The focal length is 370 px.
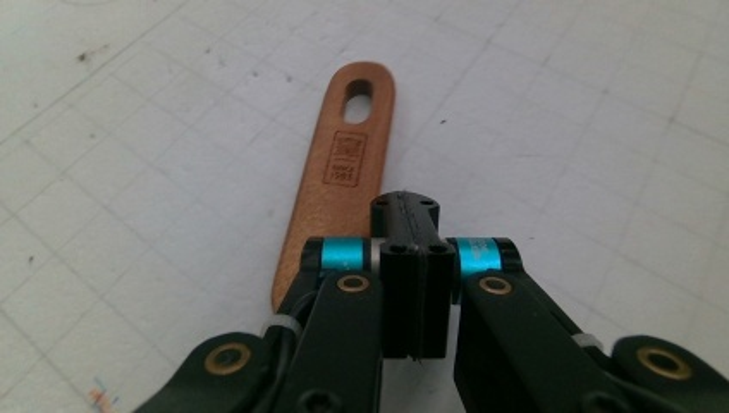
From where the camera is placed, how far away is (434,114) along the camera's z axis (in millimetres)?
136

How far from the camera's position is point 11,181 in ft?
0.424

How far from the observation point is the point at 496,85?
0.463 feet

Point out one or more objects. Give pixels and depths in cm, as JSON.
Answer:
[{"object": "wooden handle", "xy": [339, 164], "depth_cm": 11.9}]

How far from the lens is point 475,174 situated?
0.124 metres

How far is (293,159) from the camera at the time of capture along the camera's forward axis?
129 millimetres

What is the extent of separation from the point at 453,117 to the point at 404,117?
0.057ft

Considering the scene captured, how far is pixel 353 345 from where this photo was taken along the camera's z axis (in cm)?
5.3

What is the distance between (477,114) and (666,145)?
0.212 feet

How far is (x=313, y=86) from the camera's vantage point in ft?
0.471

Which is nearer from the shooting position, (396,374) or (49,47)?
(396,374)

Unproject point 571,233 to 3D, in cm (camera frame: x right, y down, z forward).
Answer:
(6.4, 0.8, 11.4)

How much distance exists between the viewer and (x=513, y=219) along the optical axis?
0.117 metres

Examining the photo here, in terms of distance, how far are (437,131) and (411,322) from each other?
3.09 inches

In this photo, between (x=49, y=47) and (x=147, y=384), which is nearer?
(x=147, y=384)

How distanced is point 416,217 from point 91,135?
0.418ft

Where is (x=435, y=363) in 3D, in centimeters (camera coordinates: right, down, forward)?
(1.8, 4.0, 9.6)

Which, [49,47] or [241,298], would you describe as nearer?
[241,298]
